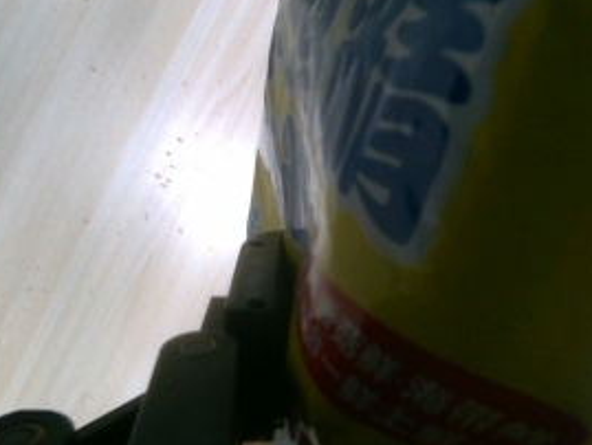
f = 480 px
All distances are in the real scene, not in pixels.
Distance from pixel (38,298) to pixel (133,188)?
~0.07 m
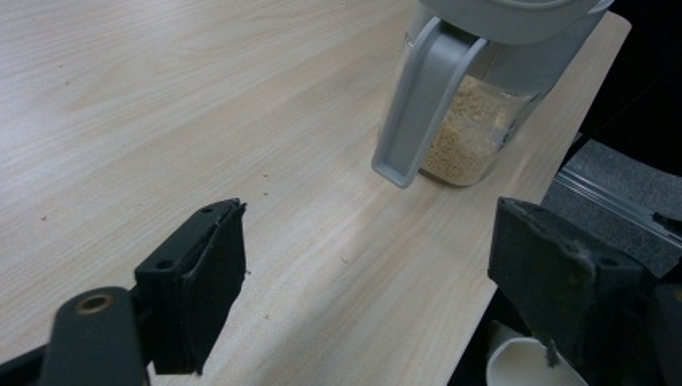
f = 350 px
Distance from pixel (8,262) to pixel (456,87)?
~0.19 m
